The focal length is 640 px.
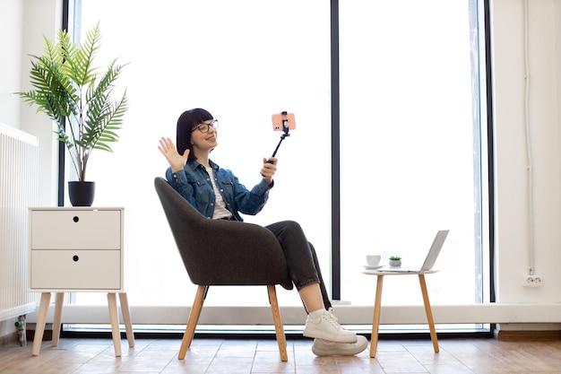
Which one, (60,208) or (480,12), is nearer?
(60,208)

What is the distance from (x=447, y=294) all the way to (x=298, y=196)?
0.93m

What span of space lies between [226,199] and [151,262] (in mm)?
666

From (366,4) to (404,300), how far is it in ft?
5.19

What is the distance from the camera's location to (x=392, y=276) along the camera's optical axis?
3363 mm

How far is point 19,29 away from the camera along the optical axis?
10.7 ft

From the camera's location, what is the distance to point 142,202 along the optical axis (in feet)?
11.0

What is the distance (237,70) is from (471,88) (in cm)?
126

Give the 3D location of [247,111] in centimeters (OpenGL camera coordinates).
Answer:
(-17, 40, -338)

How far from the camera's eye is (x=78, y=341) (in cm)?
313

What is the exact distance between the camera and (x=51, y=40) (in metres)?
3.21

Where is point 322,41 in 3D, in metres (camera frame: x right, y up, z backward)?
(0.22, 0.78, -3.42)

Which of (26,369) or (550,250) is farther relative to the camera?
(550,250)

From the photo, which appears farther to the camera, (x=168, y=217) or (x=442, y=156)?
(x=442, y=156)

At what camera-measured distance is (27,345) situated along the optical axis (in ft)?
9.86

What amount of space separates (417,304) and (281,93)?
4.27 ft

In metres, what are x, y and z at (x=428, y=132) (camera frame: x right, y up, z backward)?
(0.79, 0.29, -3.42)

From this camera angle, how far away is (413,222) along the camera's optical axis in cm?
336

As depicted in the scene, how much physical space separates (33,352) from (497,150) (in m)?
2.39

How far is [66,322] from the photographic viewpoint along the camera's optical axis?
3.17m

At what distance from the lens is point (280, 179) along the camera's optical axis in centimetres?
337
